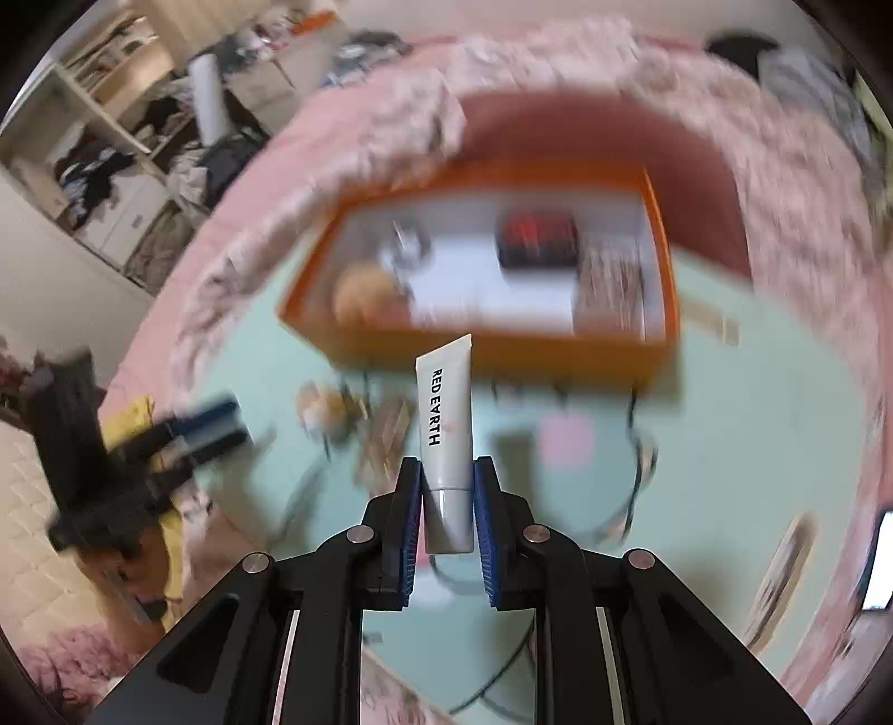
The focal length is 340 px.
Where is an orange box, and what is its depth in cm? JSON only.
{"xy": [606, 358], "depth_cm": 16.5}
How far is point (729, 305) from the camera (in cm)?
19.0
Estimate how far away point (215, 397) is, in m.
0.293
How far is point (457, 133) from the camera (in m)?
0.474
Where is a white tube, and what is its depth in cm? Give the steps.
Position in the image: (441, 371)
Edge pixels: (420, 444), (471, 444)
Apparent size = 471 − 420 = 51 px
Real size ≈ 1.8 cm
Distance = focal length × real size / apparent size = 340 × 1.8 / 51 = 12.0 cm
